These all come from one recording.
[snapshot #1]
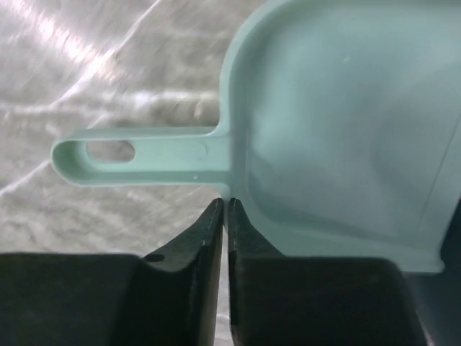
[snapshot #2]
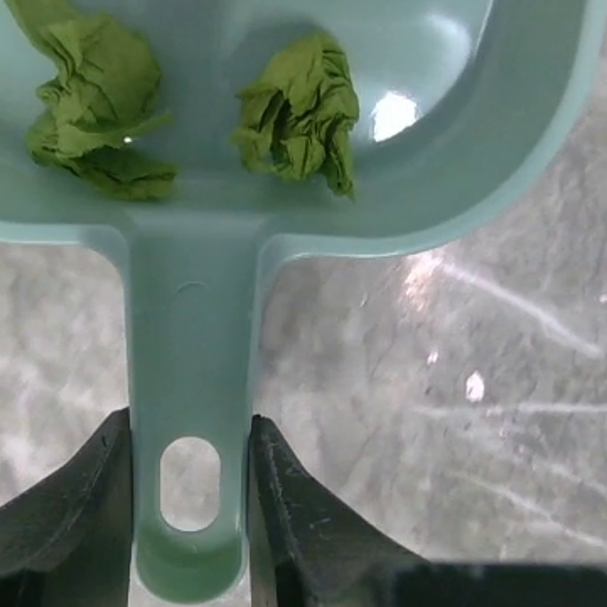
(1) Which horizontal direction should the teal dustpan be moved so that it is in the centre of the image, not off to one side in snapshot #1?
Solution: left
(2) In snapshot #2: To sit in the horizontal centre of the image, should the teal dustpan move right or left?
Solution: left
